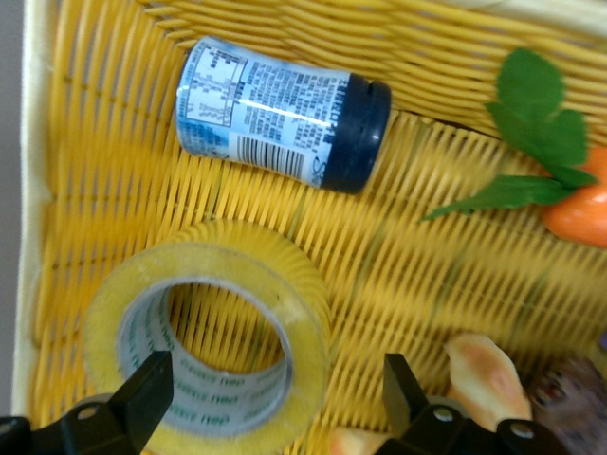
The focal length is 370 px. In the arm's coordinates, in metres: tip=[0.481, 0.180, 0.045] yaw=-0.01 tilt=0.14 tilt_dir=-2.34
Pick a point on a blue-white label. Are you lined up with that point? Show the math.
Blue-white label: pixel (284, 115)
Where the gripper would land: (281, 362)
Error right in the picture: about 0.005 m
Error up in the picture: about 0.106 m
Picture right, in the arm's axes = (cos(yaw), sin(yaw)) = (cos(-0.01), sin(-0.01)) = (1.000, -0.010)
Picture up, in the arm's axes = (-sin(yaw), cos(yaw)) = (0.010, 1.000)
Move = error right * picture right + error up * picture up = 0.005 * (1.000, -0.010) + 0.106 * (0.010, 1.000) = (0.006, 0.106) m
New position = tip + move = (0.481, 0.180) + (0.006, 0.106) = (0.487, 0.286) m
Length of the move = sqrt(0.006^2 + 0.106^2) = 0.106 m
Lined up (within 0.02 m)? 0.106 >= 0.02, so no
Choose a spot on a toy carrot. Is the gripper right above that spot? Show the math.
Toy carrot: pixel (579, 209)
Where the gripper would land: (281, 362)
Error right in the picture: about 0.123 m
Error up in the picture: about 0.068 m
Picture right, in the arm's axes = (cos(yaw), sin(yaw)) = (cos(-0.01), sin(-0.01)) = (1.000, -0.010)
Picture up, in the arm's axes = (-sin(yaw), cos(yaw)) = (0.010, 1.000)
Move = error right * picture right + error up * picture up = 0.123 * (1.000, -0.010) + 0.068 * (0.010, 1.000) = (0.124, 0.067) m
New position = tip + move = (0.481, 0.180) + (0.124, 0.067) = (0.605, 0.247) m
Length of the move = sqrt(0.124^2 + 0.067^2) = 0.141 m
Lined up (within 0.02 m)? 0.141 >= 0.02, so no
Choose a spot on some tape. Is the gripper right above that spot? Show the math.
Tape: pixel (309, 317)
Where the gripper would land: (281, 362)
Error right in the picture: about 0.013 m
Error up in the picture: about 0.024 m
Picture right, in the arm's axes = (cos(yaw), sin(yaw)) = (cos(-0.01), sin(-0.01)) = (1.000, -0.010)
Picture up, in the arm's axes = (-sin(yaw), cos(yaw)) = (0.010, 1.000)
Move = error right * picture right + error up * picture up = 0.013 * (1.000, -0.010) + 0.024 * (0.010, 1.000) = (0.013, 0.024) m
New position = tip + move = (0.481, 0.180) + (0.013, 0.024) = (0.494, 0.204) m
Length of the move = sqrt(0.013^2 + 0.024^2) = 0.027 m
Lined up (within 0.02 m)? 0.027 >= 0.02, so no
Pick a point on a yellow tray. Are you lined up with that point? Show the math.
Yellow tray: pixel (427, 180)
Where the gripper would land: (281, 362)
Error right in the picture: about 0.069 m
Error up in the picture: about 0.077 m
Picture right, in the arm's axes = (cos(yaw), sin(yaw)) = (cos(-0.01), sin(-0.01)) = (1.000, -0.010)
Picture up, in the arm's axes = (-sin(yaw), cos(yaw)) = (0.010, 1.000)
Move = error right * picture right + error up * picture up = 0.069 * (1.000, -0.010) + 0.077 * (0.010, 1.000) = (0.070, 0.076) m
New position = tip + move = (0.481, 0.180) + (0.070, 0.076) = (0.551, 0.256) m
Length of the move = sqrt(0.070^2 + 0.076^2) = 0.103 m
Lined up (within 0.02 m)? 0.103 >= 0.02, so no
